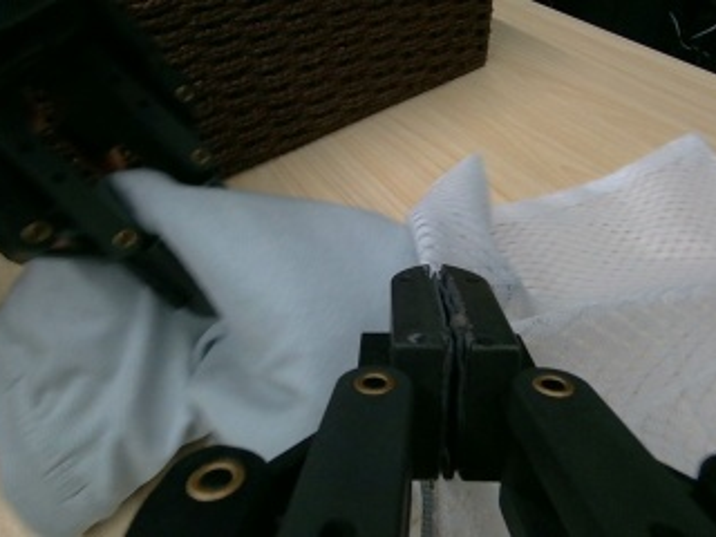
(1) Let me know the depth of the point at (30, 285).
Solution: I'd estimate 0.182 m.
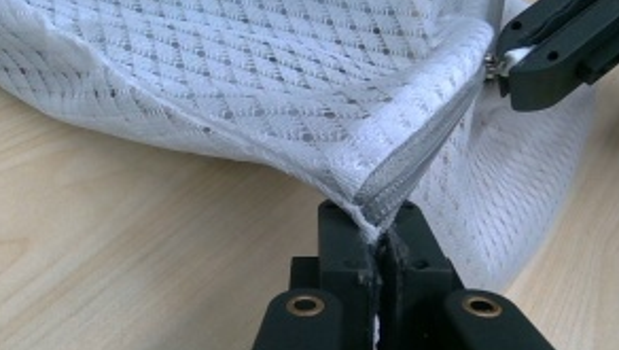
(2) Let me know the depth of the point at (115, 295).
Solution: I'd estimate 0.136 m.
